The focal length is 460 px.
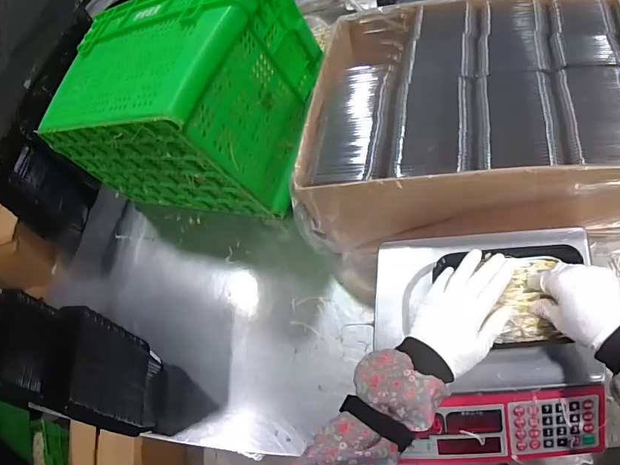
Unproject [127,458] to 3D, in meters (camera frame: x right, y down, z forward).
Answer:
(-0.671, 0.697, 1.318)

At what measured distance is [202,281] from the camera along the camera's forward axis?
2.940 ft

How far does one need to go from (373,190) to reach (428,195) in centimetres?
7.3

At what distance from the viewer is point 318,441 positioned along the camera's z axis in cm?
41.7

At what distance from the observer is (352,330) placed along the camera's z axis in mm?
726

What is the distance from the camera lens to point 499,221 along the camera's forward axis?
611mm

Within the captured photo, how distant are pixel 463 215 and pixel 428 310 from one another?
0.203 meters

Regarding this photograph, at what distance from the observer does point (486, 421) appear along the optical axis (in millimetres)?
516

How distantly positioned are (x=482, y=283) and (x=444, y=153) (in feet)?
0.627

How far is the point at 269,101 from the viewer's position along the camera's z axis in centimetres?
79.6

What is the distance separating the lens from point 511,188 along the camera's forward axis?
1.788 ft

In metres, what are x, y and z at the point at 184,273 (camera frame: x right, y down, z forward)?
(-0.268, 0.078, 0.932)

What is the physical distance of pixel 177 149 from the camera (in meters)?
0.721

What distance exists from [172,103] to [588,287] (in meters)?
0.580

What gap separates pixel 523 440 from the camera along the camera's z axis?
19.56 inches

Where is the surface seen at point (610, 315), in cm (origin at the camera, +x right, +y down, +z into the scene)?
(27.7, 7.8, 35.7)

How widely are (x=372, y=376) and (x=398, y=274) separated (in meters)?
0.220
